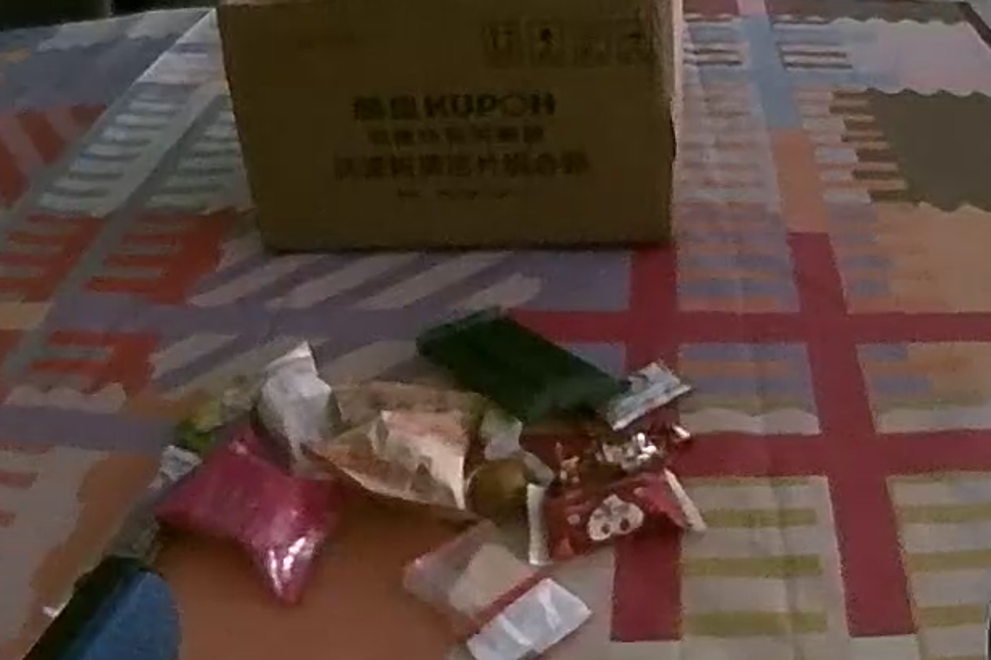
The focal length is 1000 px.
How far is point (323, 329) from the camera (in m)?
0.488
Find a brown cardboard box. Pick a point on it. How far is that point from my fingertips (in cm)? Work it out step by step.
Where the fingertips would meet: at (593, 543), depth: about 12.9 cm
Brown cardboard box: at (431, 81), depth: about 47.7 cm
Ahead = object depth - fingertip depth = 47.7 - 12.9 = 34.8 cm
Right of the fingertips: about -7.7 cm
Down from the fingertips: about -12.9 cm
Total distance = sqrt(ahead^2 + right^2 + down^2) = sqrt(34.8^2 + (-7.7)^2 + (-12.9)^2) = 37.9 cm
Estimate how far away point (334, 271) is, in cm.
53.0
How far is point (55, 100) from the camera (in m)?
0.762
